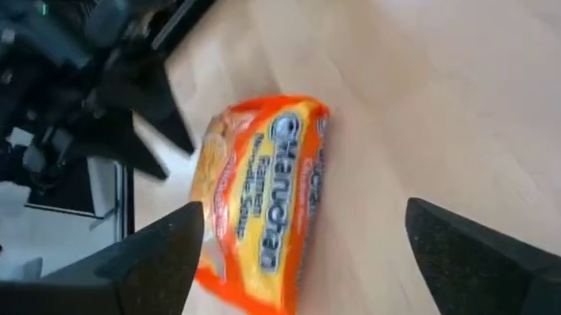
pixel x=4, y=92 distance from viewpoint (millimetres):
193
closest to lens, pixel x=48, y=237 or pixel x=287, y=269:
pixel x=287, y=269
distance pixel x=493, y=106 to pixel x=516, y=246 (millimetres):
101
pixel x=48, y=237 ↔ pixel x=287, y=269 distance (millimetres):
2555
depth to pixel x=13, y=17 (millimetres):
177
